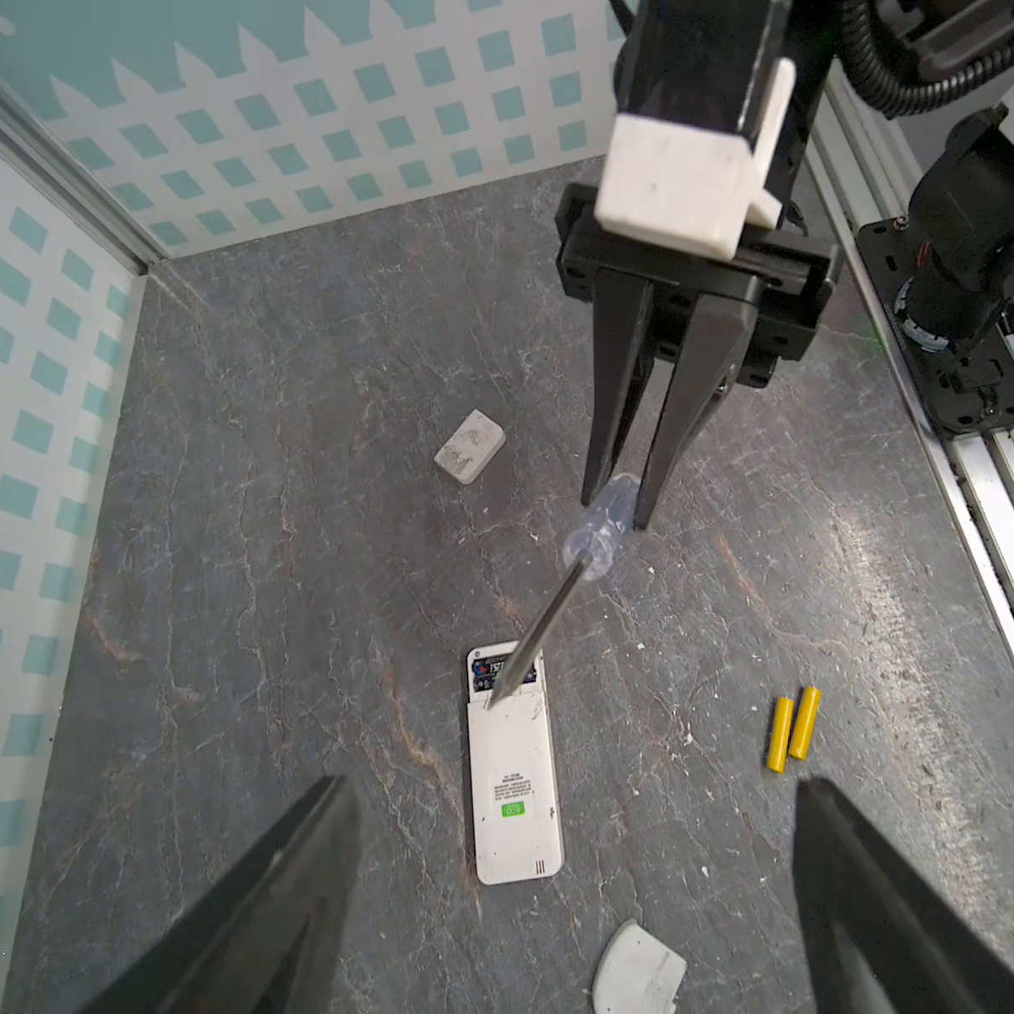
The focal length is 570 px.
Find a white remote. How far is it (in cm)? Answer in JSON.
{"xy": [510, 733], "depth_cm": 38.3}
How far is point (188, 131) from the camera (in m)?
0.559
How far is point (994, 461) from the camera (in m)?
0.423
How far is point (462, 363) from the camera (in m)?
0.520
